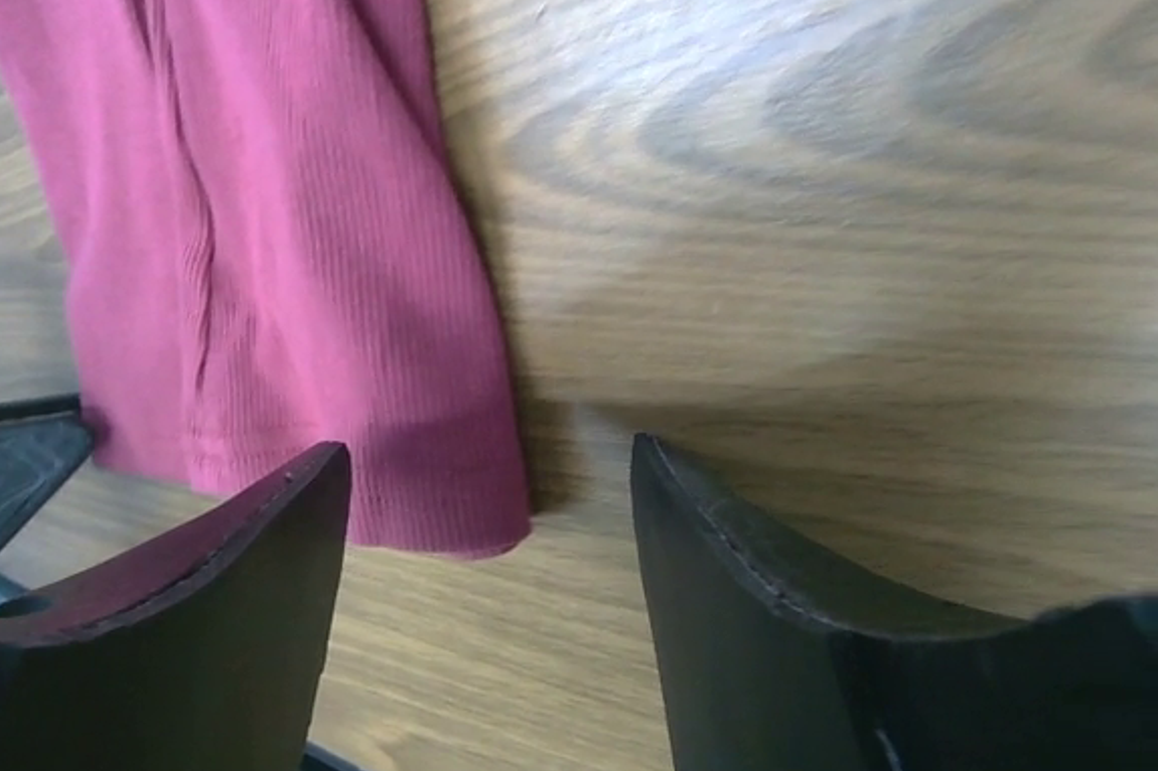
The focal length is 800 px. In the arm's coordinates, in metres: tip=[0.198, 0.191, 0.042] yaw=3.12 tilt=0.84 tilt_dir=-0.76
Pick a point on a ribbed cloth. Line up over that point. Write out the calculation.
Ribbed cloth: at (206, 33)
Where the gripper would land: (551, 424)
Gap right in the picture ≈ -0.075 m
Gap up in the picture ≈ 0.077 m
Picture right, in the arm's axes = (cos(yaw), sin(yaw)) = (cos(3.12), sin(3.12)) = (-1.000, 0.022)
Picture up, in the arm's axes = (-sin(yaw), cos(yaw)) = (-0.022, -1.000)
Move = gap right × picture right + gap up × picture up = -0.075 × (-1.000, 0.022) + 0.077 × (-0.022, -1.000) = (0.073, -0.079) m
Goal = tip + move = (0.198, 0.191) + (0.073, -0.079) = (0.271, 0.112) m
Length of the move = √(0.073² + (-0.079)²) = 0.108 m
Lined up before the move (within 0.02 m)? 0.108 ≥ 0.02, so no
